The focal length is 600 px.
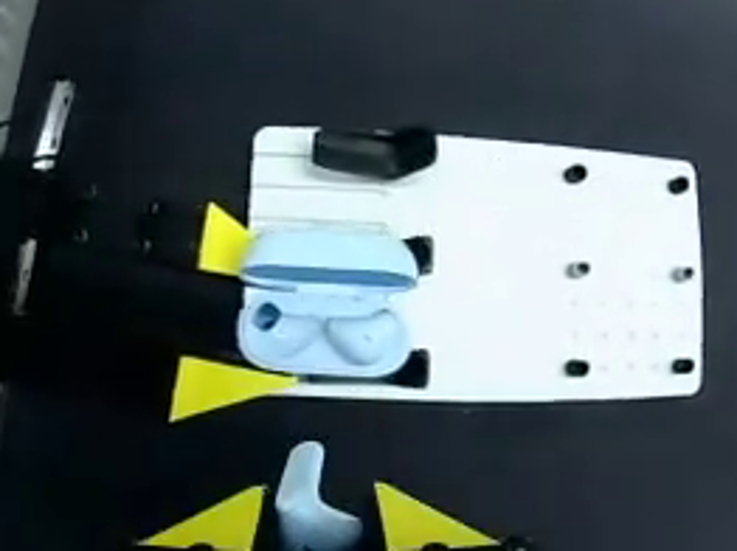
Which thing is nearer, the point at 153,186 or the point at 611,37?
the point at 153,186

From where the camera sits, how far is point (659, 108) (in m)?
0.381

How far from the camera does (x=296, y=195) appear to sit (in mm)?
343

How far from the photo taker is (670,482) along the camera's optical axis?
35.2 centimetres

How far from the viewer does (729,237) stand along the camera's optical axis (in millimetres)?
375

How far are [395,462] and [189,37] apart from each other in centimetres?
29.8

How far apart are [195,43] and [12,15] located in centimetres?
13.1

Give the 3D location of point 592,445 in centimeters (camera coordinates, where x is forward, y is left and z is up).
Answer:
(34.9, -14.3, -10.7)

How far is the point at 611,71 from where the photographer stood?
380 millimetres

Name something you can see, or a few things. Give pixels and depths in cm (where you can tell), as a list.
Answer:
- pale earbud [302, 498]
- open case [327, 302]: 16.8 cm

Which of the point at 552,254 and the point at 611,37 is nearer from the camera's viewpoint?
the point at 552,254

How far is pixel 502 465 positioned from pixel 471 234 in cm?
14.1

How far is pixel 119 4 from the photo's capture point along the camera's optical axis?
35.7 centimetres

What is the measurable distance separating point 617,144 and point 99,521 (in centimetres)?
41.4

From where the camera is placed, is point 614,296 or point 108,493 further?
point 614,296

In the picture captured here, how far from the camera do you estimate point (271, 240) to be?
16.1cm

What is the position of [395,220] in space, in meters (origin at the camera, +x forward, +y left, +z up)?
(0.347, -0.016, 0.032)

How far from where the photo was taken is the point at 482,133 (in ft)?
1.197
